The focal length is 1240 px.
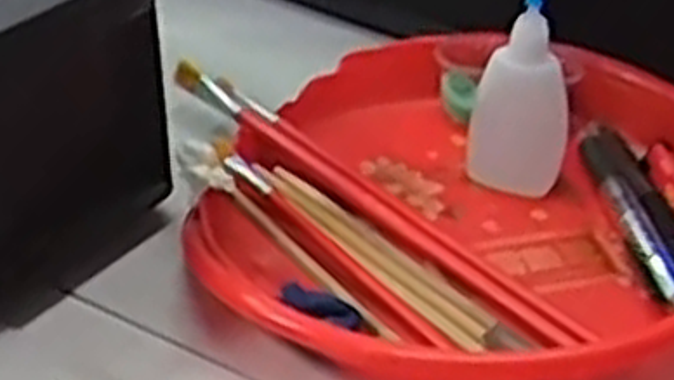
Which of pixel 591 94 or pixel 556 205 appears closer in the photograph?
pixel 556 205

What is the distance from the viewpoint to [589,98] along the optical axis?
61.7cm

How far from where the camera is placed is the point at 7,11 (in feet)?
1.48

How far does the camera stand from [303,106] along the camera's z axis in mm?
604

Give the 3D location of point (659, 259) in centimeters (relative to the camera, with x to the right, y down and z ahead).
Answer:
(13.3, 2.9, 50.4)

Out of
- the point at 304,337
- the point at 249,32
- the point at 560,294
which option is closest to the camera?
the point at 304,337

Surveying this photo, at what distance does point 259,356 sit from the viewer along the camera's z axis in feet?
1.57

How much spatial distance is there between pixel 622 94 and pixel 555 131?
0.246 ft

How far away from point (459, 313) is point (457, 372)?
0.140 ft

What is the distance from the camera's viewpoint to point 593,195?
1.849ft

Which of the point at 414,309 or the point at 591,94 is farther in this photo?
the point at 591,94

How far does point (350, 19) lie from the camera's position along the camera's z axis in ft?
2.38

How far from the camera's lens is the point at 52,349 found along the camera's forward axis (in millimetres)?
481

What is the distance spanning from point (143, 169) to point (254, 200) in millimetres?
55

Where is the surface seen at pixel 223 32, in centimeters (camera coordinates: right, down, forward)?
(-6.3, -8.8, 70.1)

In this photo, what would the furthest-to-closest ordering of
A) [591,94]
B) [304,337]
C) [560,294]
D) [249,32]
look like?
[249,32] → [591,94] → [560,294] → [304,337]

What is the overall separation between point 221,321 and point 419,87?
0.19m

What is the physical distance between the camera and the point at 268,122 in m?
0.59

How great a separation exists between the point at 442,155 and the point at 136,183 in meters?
0.14

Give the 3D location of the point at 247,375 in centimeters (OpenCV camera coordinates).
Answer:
(-3.4, 7.1, 47.5)

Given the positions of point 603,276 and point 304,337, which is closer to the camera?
point 304,337

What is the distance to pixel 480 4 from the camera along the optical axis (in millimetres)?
665

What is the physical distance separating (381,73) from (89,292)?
0.20 metres
